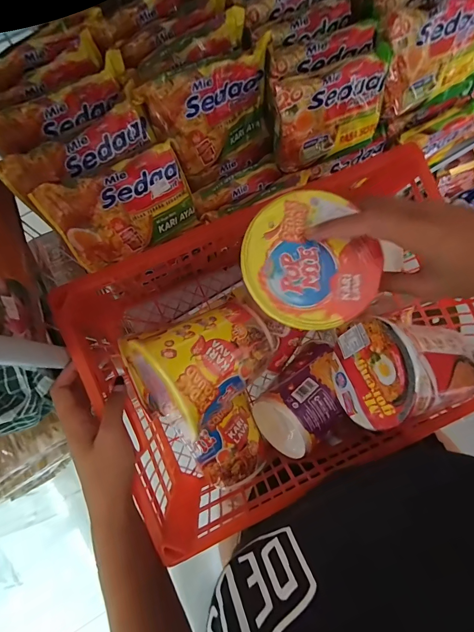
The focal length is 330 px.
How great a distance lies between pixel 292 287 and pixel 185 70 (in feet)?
0.84

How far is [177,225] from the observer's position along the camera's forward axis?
382mm

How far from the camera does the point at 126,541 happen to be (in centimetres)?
28.1

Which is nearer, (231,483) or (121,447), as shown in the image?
(121,447)

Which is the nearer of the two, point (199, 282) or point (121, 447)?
point (121, 447)

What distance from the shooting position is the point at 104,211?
339 mm

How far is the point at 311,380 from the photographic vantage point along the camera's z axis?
35.8 centimetres

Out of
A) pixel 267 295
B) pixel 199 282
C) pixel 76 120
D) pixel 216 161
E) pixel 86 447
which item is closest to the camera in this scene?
pixel 267 295

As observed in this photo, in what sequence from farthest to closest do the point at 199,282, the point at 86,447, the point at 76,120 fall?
1. the point at 199,282
2. the point at 76,120
3. the point at 86,447

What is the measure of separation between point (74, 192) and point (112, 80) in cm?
12.3

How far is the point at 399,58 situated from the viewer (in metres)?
0.36

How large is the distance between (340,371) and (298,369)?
49 mm

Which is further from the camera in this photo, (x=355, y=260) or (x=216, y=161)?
(x=216, y=161)

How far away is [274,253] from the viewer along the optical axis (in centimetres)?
24.6

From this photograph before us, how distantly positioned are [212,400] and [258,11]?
0.41 m

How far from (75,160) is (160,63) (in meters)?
0.13

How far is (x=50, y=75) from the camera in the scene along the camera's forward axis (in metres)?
0.34

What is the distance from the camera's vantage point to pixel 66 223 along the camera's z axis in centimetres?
32.9

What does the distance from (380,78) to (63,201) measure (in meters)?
0.35

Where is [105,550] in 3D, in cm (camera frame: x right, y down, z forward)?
(-11.2, 19.9, 27.6)

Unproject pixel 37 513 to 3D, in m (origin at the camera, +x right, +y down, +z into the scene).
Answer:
(-0.341, 0.339, 0.559)

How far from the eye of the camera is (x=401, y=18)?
342 mm

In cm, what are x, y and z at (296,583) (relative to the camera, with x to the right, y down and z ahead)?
(3.7, 16.6, 20.0)
